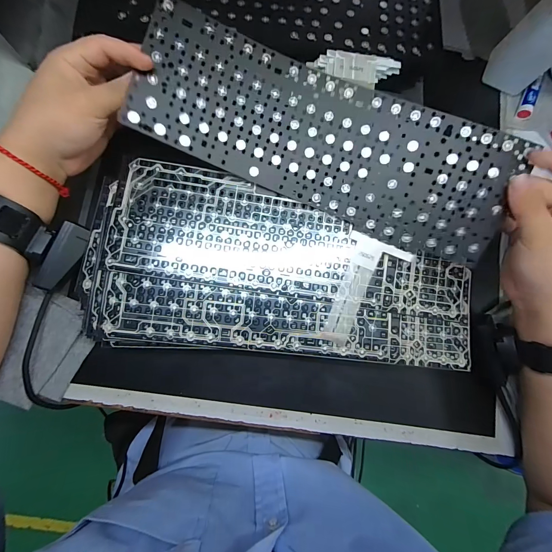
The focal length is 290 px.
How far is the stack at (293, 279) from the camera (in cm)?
30.3
